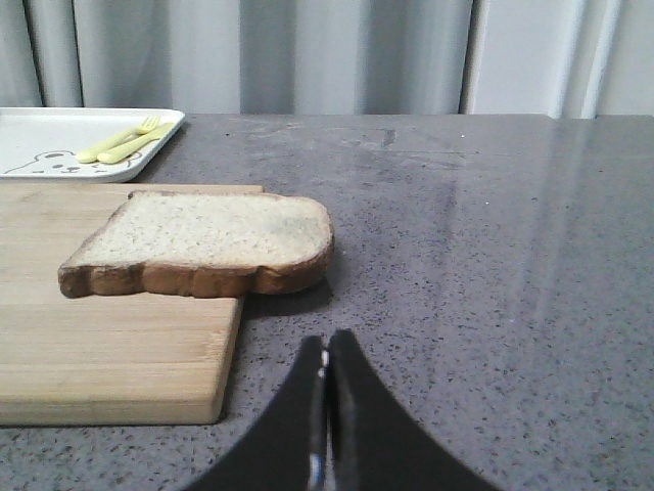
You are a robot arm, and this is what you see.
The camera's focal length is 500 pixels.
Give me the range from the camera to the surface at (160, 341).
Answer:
around 22.5 cm
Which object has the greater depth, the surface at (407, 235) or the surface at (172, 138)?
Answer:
the surface at (172, 138)
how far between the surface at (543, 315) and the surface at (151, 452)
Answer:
around 20.8 cm
